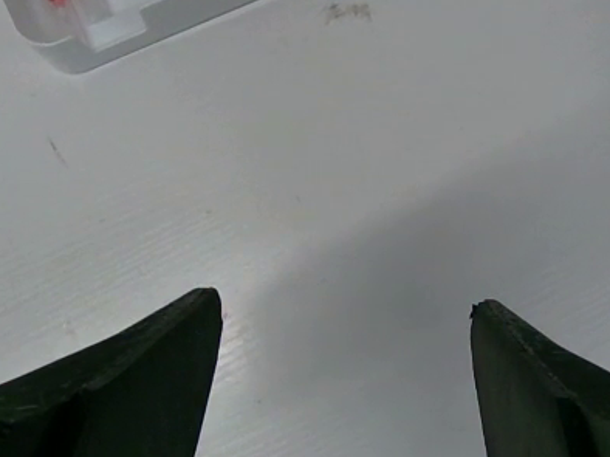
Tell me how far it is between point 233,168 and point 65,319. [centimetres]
11.6 centimetres.

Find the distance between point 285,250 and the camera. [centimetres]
32.9 centimetres.

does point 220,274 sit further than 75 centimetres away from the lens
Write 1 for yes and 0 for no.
0

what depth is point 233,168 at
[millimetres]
334 millimetres.

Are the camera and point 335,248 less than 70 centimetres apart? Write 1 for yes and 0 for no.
1

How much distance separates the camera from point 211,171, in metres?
0.333 metres.

